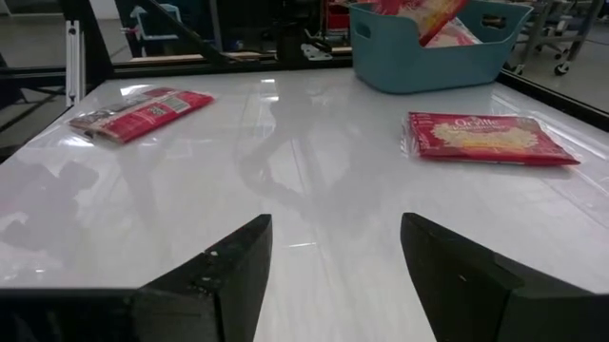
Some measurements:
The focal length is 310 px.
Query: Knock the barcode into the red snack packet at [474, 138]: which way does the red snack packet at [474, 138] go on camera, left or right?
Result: Right
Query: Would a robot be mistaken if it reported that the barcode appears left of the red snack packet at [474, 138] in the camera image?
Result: No
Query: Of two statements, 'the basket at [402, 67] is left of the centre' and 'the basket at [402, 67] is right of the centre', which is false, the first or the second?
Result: The first
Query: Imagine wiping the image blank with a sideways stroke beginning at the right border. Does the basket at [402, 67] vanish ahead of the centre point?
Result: Yes
